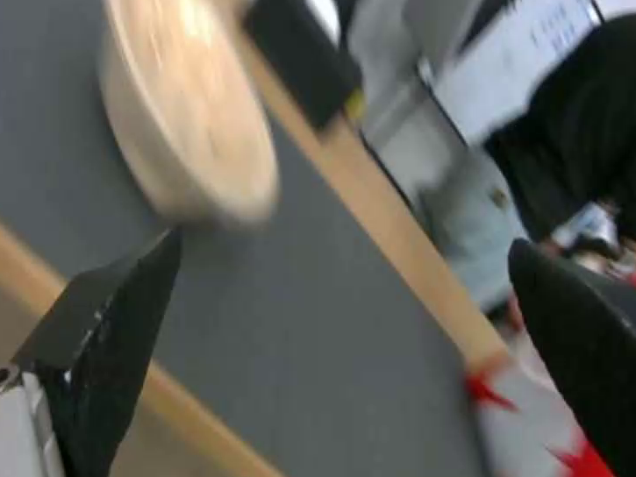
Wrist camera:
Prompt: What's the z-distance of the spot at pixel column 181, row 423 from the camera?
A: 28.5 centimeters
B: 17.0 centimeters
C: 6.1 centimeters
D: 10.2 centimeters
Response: A

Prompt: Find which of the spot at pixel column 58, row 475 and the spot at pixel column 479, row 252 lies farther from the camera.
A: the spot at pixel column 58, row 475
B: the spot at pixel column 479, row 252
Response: B

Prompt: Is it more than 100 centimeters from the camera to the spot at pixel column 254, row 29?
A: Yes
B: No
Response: B

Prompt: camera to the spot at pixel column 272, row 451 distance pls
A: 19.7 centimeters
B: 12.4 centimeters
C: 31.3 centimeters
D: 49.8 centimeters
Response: C

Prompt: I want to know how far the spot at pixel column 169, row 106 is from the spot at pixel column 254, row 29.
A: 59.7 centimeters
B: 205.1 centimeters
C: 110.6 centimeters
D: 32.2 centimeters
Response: D

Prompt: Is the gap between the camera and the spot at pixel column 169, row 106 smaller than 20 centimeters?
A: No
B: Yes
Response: A

